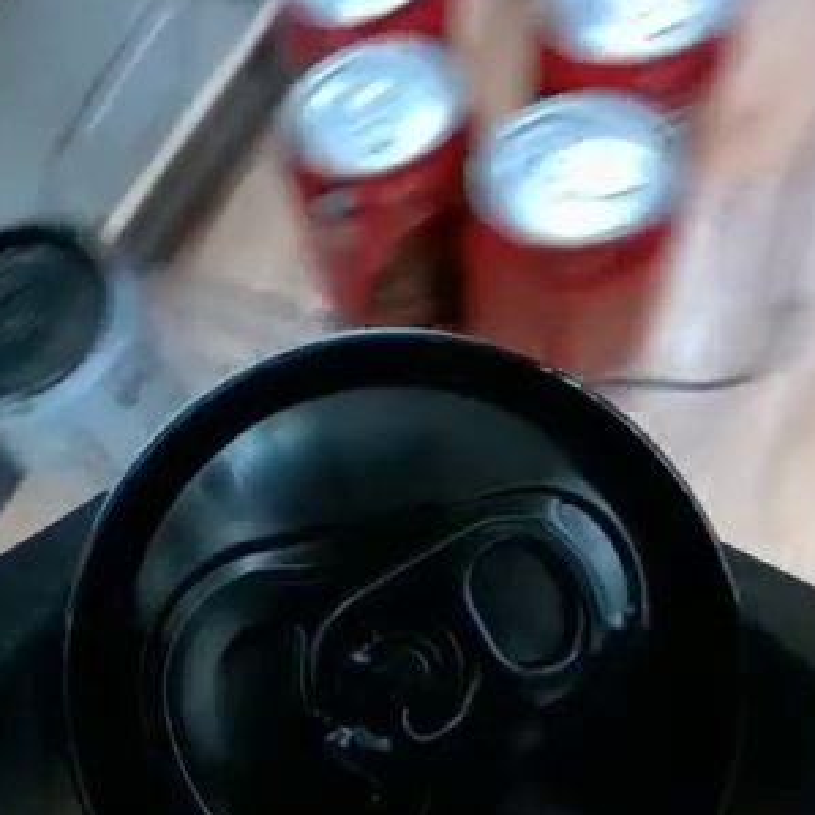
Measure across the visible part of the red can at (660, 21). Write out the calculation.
Real span ≈ 5.6 cm
Edges: (542, 4), (728, 31)
Span in pixels = √((728 − 542)² + (31 − 4)²) = 188 px
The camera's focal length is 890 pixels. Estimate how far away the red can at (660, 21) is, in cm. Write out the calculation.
Depth = focal length × real span ÷ span in pixels = 890 × 5.6 ÷ 188 = 26.5 cm
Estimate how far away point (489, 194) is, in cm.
25.2
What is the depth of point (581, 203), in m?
0.245
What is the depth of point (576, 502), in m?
0.079
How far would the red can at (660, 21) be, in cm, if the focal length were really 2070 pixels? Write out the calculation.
Depth = focal length × real span ÷ span in pixels = 2070 × 5.6 ÷ 188 = 61.7 cm
